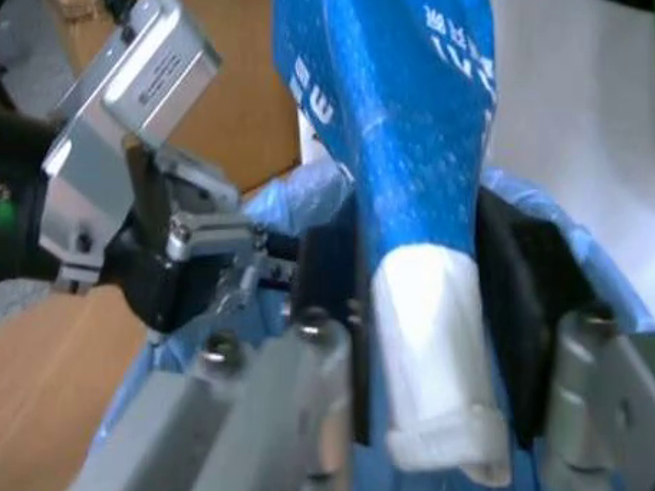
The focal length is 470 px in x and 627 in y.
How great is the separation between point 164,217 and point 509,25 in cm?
29.9

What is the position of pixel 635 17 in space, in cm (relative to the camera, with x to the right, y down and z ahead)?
(19.9, -11.0, 27.7)

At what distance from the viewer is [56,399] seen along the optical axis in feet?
2.25

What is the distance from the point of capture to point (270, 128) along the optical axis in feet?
2.93

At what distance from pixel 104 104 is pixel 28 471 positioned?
544mm

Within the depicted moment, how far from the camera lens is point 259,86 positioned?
33.28 inches

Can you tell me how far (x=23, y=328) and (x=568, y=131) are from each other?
80.4 cm

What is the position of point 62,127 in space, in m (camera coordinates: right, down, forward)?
(-0.133, -0.045, 0.244)

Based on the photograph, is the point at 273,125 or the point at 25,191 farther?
the point at 273,125

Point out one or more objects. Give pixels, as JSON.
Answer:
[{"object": "crushed blue-white cup", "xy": [384, 112]}]

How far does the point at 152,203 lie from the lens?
26.4cm

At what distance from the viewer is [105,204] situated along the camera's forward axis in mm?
248

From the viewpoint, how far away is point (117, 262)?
0.858 feet

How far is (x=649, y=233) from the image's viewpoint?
1.096ft

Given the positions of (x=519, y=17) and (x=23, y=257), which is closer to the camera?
(x=23, y=257)

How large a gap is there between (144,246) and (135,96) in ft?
0.19

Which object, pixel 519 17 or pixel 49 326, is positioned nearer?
pixel 519 17

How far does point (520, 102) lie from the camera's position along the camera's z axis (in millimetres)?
388
